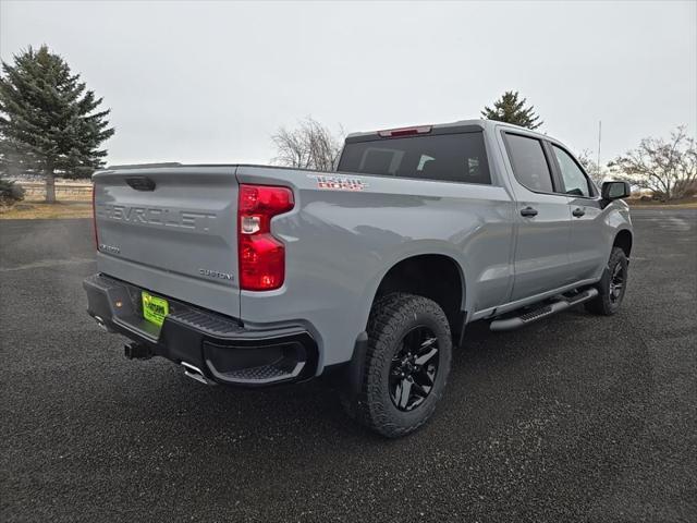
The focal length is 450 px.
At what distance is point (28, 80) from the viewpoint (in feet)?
76.0

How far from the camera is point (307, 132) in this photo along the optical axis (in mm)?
33438

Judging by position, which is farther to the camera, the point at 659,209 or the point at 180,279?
the point at 659,209

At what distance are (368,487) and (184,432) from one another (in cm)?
115

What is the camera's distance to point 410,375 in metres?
2.61

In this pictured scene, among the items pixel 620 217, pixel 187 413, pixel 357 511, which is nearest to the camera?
pixel 357 511

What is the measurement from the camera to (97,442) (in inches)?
97.8

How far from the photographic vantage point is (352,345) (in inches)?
87.5

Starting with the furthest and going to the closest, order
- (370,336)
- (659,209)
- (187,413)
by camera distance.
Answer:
1. (659,209)
2. (187,413)
3. (370,336)

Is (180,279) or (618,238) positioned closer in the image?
(180,279)

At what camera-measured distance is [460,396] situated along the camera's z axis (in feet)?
10.2

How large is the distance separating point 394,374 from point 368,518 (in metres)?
0.77

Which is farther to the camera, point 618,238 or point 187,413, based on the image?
point 618,238

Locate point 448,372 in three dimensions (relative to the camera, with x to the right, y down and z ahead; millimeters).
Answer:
(623, 691, 2797)

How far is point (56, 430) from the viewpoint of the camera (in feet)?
8.53

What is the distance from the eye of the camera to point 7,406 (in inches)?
113

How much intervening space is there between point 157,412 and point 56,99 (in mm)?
26650

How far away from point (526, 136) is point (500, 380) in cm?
201

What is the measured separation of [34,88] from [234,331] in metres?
27.6

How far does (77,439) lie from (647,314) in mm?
5668

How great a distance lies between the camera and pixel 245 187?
6.16 ft

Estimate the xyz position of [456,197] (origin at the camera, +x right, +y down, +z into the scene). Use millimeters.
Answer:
(664, -391, 2742)

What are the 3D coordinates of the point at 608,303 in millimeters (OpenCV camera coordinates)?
(2912, 470, 5016)
